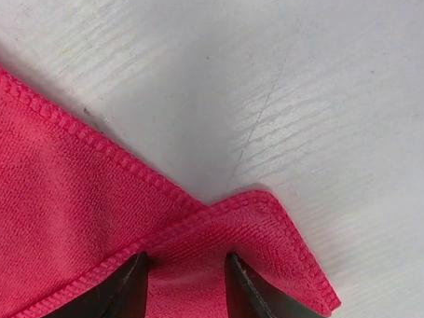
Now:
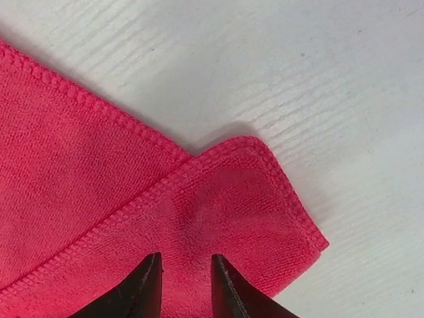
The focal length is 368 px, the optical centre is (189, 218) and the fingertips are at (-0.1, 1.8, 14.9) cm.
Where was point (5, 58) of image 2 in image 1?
[0, 85]
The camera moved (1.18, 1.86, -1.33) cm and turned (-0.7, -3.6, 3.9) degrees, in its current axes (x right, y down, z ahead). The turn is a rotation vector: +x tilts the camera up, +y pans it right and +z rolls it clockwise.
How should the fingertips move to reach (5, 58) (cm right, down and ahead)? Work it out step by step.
Same point in image 1: (0, 85)
Lens distortion: small
Corrected for the turn = (0, 85) rotated by (0.7, 3.6, -3.9) degrees = (19, 96)
Shift in y = 96 - 58 = 38 px
Pixels from centre = 96 - 218 = -122 px
Depth = (focal length * move down - pixels from centre * move ahead) / shift = (368 * 1.86 - (-122) * (-1.33)) / 38 = (684.48 - 162.26) / 38 = 522.22 / 38 = 13.7 cm
Right of the camera ≈ -7.0 cm
Down from the camera ≈ -6.0 cm
From the fingertips = (right, down, depth) - fingertips = (-7.0, -6.0, 13.7) - (-0.1, 1.8, 14.9) = (-6.9, -7.8, -1.2) cm
Between the fingers? no
